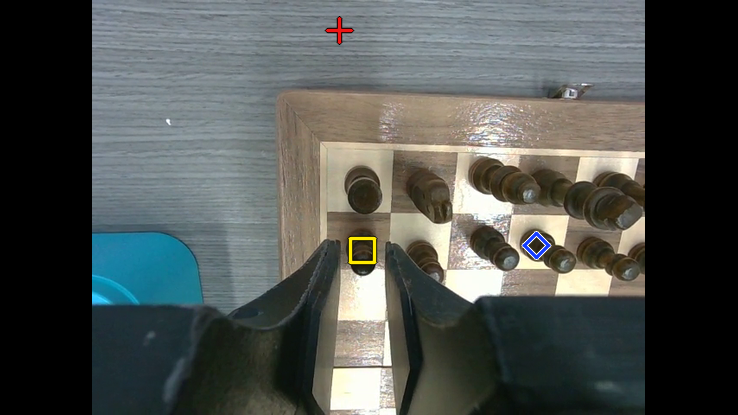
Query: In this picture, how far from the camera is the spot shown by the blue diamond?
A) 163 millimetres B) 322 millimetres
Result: A
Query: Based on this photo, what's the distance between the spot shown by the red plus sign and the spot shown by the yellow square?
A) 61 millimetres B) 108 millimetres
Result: B
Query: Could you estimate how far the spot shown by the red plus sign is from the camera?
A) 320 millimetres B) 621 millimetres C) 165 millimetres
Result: C
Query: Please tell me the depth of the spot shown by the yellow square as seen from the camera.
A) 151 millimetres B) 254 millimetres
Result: A
